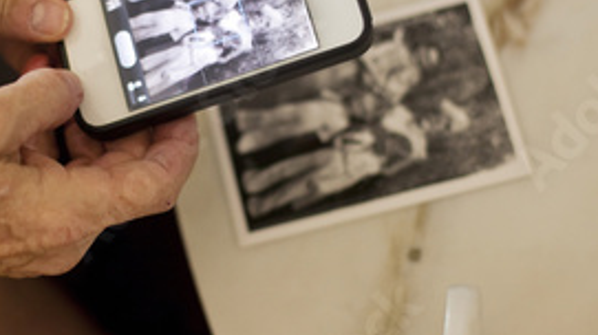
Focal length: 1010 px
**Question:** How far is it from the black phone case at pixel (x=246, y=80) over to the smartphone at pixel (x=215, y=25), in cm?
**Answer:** 2.7 centimetres

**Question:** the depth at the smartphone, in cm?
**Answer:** 41.6 centimetres

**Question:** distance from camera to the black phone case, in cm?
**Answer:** 41.0 centimetres

